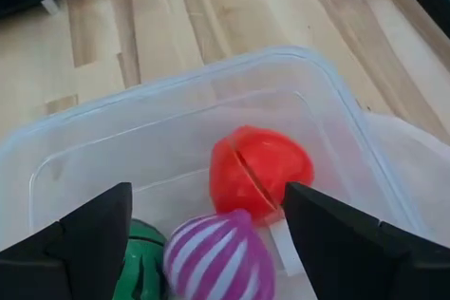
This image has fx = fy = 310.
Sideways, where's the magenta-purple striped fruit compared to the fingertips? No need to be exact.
5 mm right

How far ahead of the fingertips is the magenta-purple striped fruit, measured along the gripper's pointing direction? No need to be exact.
13 mm

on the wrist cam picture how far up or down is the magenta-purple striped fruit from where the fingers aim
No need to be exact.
45 mm down

